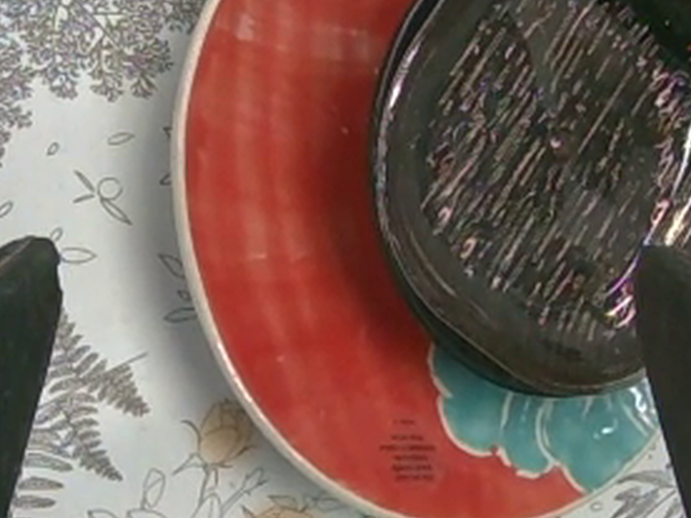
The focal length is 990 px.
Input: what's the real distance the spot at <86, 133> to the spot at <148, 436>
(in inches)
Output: Approximately 3.5 in
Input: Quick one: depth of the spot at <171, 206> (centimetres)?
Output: Approximately 29.0 cm
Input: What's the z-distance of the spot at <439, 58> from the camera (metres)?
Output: Approximately 0.279 m
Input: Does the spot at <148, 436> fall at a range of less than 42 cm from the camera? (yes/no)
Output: Yes
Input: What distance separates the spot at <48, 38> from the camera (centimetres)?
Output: Approximately 27.3 cm
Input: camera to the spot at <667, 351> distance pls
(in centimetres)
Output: Approximately 13.6 cm
